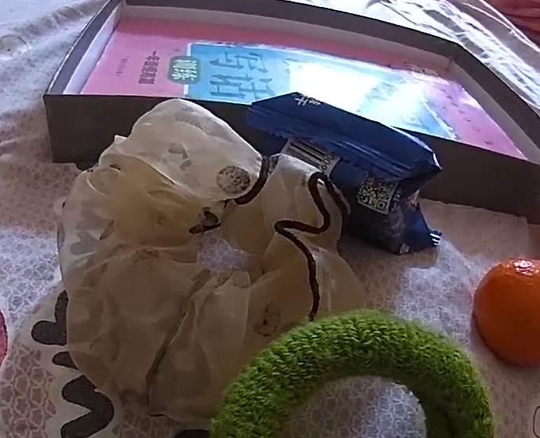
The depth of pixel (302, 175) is 5.3 in.
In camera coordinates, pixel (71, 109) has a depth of 7.5 in.
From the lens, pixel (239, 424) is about 3.7 in away.
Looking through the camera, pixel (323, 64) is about 13.7 in away.
